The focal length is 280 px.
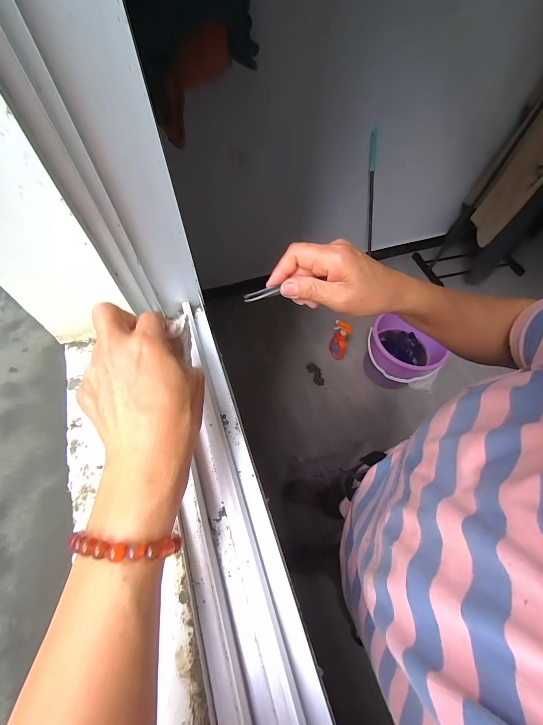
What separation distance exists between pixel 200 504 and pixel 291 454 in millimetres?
1062

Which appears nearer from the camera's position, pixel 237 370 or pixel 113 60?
pixel 113 60

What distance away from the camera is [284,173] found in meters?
1.132

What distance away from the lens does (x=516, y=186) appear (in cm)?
132.9

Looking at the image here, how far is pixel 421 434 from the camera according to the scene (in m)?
0.256

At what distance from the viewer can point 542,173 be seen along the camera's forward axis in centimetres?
119.7

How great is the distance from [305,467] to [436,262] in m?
1.643

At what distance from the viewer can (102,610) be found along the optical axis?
0.394 ft

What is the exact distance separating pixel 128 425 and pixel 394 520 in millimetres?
208

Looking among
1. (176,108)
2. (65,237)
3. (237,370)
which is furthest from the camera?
(237,370)

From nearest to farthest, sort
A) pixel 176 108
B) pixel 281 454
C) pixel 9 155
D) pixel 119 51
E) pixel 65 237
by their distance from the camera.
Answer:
pixel 119 51 < pixel 9 155 < pixel 65 237 < pixel 176 108 < pixel 281 454

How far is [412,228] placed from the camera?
1.726 metres

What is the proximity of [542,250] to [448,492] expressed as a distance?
2.443 meters

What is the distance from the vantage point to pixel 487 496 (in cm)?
16.7

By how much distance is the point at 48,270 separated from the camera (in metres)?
0.244

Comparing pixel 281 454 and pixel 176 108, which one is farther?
pixel 281 454

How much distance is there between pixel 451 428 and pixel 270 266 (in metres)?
1.436

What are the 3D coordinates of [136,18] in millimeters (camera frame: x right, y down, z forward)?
(-230, -585, 468)

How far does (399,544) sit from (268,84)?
0.968 metres

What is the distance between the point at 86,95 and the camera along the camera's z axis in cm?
17.1

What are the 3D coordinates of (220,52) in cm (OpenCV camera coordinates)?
(-10.4, -63.5, 56.5)

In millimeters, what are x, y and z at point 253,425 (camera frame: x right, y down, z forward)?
(-83, 290, 1271)

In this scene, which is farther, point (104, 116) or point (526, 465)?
point (104, 116)
